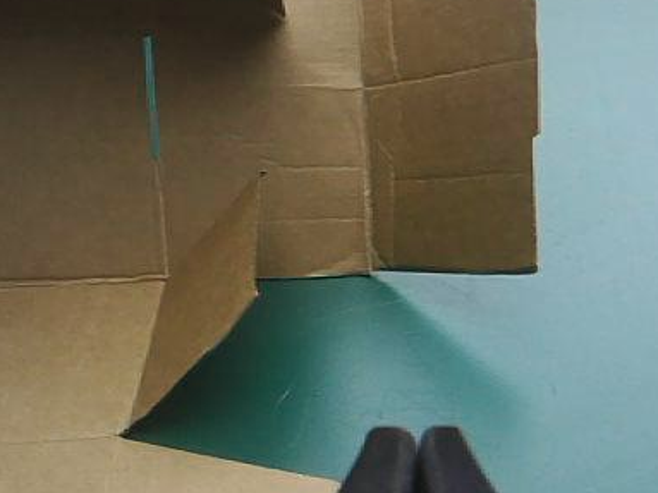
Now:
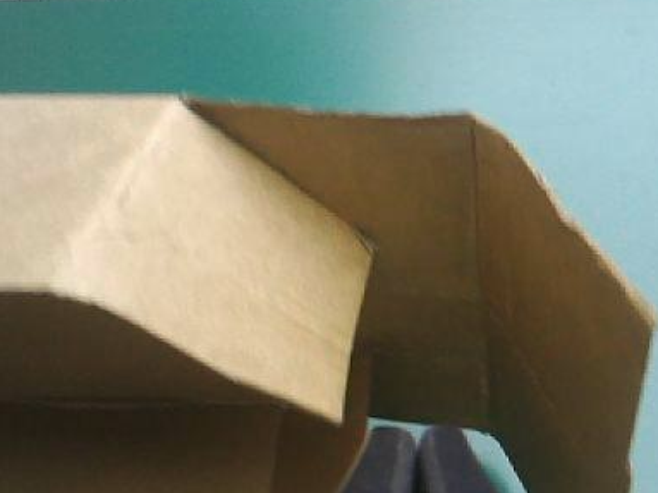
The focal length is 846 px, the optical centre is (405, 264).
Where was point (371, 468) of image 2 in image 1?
on the gripper
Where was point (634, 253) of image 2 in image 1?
[562, 174]
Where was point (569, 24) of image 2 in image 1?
hidden
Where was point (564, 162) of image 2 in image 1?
hidden
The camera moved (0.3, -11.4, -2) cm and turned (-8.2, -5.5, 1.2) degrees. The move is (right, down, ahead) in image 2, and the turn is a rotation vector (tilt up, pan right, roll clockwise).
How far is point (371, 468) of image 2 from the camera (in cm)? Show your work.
Same point in image 1: it moves with the camera, so can't triangulate
Estimated depth ~ 10.4 cm
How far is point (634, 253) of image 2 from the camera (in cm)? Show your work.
Same point in image 1: (562, 174)
Lens distortion: small
Corrected for the turn = (562, 174) rotated by (8.2, 5.5, -1.2) degrees = (650, 41)
Shift in y = 41 - 253 = -212 px
Pixels from centre = 41 - 264 = -223 px
Depth = (focal length * move down - pixels from centre * move ahead) / shift = (846 * (-11.4) - (-223) * (-2)) / (-212) = (-9644.4 - 446) / (-212) = -10090.4 / (-212) = 47.6 cm
